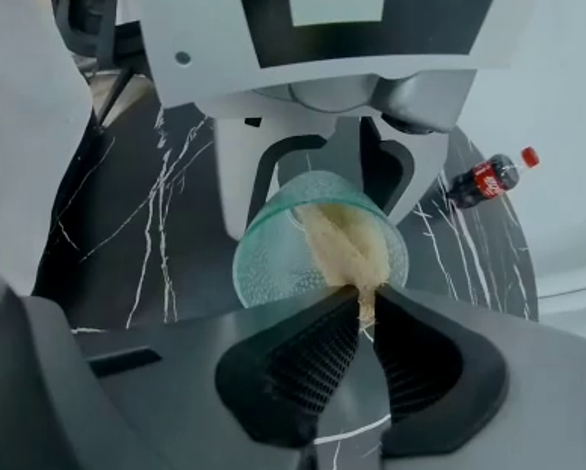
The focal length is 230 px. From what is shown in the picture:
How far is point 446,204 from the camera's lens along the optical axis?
324 millimetres

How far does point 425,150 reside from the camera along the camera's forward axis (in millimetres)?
102

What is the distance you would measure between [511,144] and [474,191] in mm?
403

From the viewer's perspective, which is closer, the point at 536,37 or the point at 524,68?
the point at 536,37

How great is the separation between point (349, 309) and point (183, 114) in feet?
0.901

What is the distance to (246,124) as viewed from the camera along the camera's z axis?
105 millimetres

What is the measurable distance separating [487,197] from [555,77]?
435 millimetres

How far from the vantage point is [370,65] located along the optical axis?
0.049m

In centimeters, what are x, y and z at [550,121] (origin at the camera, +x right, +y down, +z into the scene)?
(65.1, -25.9, 29.1)

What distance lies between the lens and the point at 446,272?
290 mm

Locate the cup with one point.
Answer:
[272, 250]

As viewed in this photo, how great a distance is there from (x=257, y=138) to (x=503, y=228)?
52.4 centimetres

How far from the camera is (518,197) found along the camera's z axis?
19.66 inches

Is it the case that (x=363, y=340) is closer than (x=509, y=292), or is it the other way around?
(x=363, y=340)

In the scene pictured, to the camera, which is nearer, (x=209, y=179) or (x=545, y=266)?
(x=209, y=179)

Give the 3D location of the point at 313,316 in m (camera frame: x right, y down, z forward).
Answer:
(0.005, 0.023, 0.067)

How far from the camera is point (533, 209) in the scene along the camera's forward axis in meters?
0.483

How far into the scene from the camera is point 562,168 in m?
0.336
